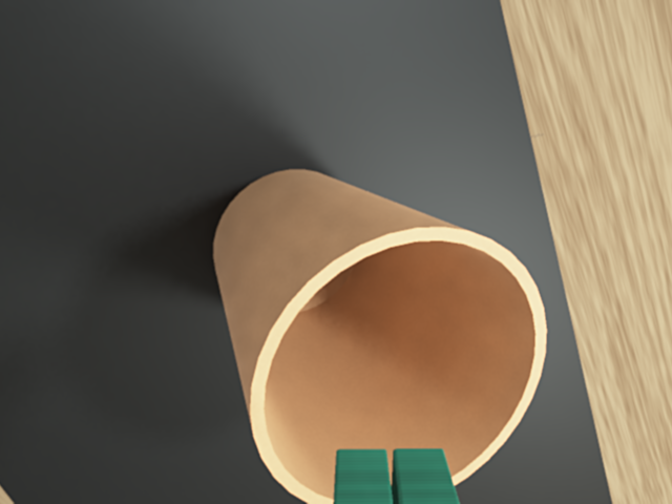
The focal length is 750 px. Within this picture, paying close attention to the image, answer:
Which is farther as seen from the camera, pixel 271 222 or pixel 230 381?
pixel 230 381

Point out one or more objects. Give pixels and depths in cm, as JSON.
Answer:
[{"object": "cup", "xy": [371, 329], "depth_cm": 23.7}]

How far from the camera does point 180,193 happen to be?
8.98 inches

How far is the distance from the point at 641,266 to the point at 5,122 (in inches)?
9.64

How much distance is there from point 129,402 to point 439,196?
0.416 feet

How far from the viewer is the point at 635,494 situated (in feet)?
1.197

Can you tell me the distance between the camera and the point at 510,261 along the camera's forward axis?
0.558 feet

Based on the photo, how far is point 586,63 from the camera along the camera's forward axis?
0.265m

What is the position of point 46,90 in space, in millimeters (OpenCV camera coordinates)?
(-80, -44, 204)

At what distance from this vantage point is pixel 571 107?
269 millimetres

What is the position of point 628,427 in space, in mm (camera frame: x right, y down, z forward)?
(134, 81, 345)

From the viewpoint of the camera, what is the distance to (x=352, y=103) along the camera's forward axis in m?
0.238

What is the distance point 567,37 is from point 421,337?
11.9cm

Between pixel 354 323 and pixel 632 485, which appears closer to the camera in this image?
pixel 354 323

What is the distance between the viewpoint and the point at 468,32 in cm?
24.3

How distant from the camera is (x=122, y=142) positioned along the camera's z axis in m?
0.216

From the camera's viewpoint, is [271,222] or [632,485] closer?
[271,222]

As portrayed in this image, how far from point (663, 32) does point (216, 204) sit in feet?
0.566
